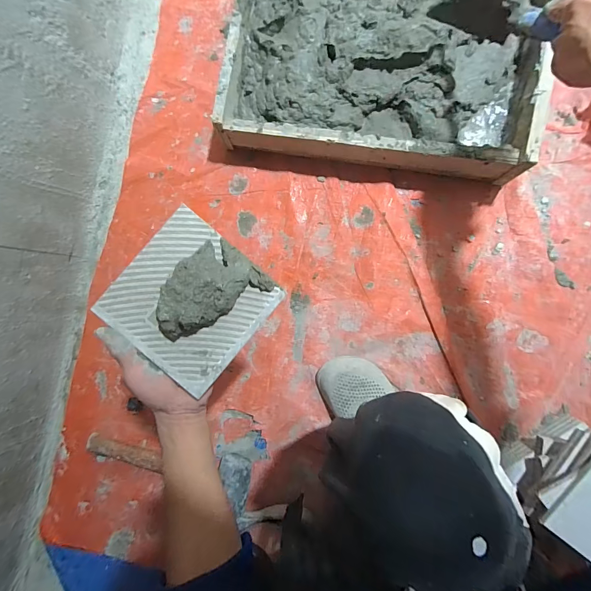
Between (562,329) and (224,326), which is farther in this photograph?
(562,329)

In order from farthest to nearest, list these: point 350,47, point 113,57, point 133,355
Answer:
point 113,57
point 350,47
point 133,355

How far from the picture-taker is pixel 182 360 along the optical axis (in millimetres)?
360

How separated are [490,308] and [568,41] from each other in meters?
0.421

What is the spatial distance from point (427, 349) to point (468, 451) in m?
0.439

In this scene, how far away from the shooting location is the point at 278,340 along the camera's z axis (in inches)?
26.46

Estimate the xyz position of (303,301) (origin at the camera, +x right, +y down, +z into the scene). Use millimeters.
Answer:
(13, 11, 668)

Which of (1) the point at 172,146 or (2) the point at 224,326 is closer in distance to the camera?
(2) the point at 224,326

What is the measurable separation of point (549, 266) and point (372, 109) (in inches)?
16.57

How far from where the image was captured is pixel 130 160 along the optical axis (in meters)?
0.668

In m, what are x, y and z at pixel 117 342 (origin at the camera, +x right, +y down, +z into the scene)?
(-0.185, 0.048, 0.338)

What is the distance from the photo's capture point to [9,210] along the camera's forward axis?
499mm

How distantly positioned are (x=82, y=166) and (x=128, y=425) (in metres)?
0.553

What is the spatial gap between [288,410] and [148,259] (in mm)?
432

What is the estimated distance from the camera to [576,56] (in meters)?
0.325

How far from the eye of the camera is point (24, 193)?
1.693ft

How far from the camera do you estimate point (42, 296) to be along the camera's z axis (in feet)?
2.036

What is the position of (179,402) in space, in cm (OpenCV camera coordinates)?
(-12.9, 11.7, 36.6)

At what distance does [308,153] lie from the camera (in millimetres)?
589

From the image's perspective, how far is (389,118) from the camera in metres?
0.613

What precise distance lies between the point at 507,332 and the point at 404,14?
572mm

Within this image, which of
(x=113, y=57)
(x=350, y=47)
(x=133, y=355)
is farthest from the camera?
(x=113, y=57)
